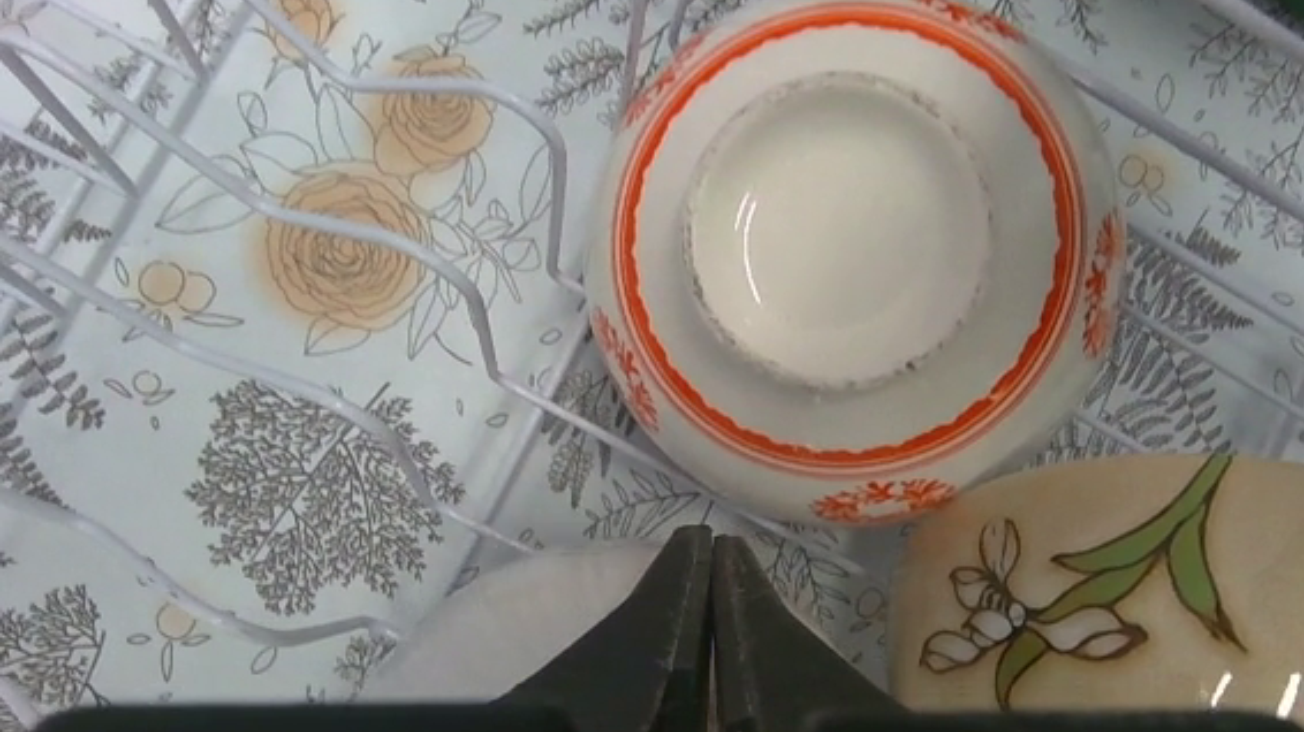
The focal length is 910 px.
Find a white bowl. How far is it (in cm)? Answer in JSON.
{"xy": [853, 272], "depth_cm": 14.0}
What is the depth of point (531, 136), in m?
0.228
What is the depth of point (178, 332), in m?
0.217
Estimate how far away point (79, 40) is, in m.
0.214
